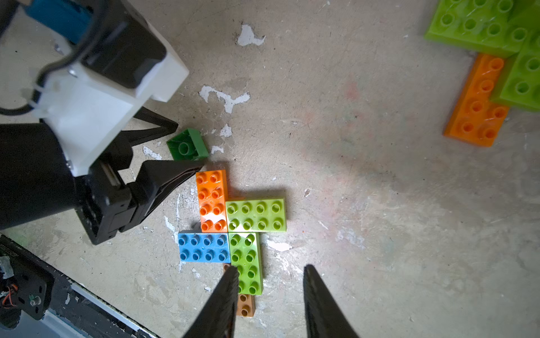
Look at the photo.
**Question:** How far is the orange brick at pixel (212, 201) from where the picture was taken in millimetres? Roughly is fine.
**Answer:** 208

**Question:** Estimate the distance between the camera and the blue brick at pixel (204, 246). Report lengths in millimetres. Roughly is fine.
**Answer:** 215

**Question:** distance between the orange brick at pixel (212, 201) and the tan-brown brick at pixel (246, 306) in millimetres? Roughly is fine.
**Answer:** 118

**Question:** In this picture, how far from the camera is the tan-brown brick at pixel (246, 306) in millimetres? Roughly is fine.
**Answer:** 215

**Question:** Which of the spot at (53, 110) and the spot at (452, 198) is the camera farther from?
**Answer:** spot at (452, 198)

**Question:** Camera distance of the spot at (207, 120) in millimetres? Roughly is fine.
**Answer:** 223

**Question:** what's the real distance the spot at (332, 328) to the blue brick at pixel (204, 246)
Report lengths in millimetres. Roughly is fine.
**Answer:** 184

